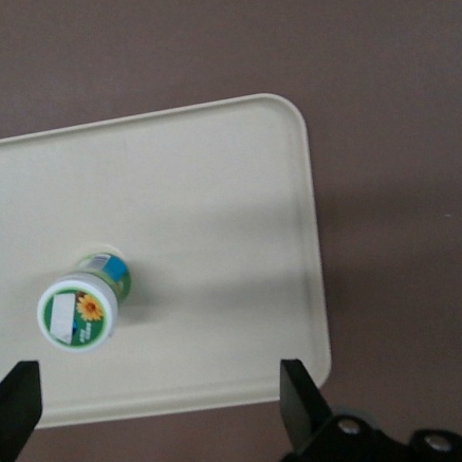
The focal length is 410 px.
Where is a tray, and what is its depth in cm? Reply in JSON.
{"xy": [196, 190], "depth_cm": 34.3}
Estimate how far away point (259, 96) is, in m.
0.33
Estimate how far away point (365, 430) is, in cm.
9.3
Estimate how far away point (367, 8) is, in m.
0.32
